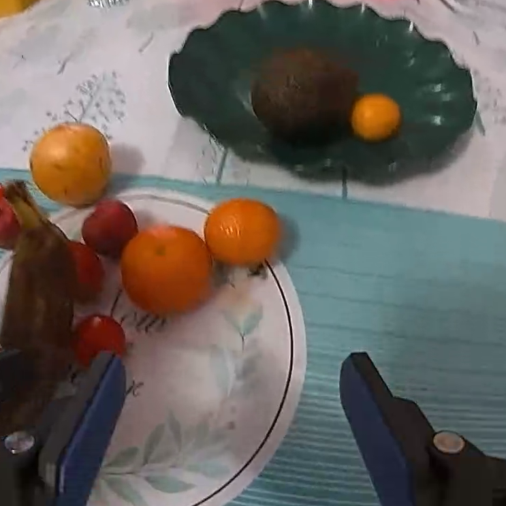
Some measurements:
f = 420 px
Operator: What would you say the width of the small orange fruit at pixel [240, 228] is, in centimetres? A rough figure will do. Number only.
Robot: 4
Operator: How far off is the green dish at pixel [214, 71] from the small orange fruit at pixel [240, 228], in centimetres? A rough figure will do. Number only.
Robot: 18
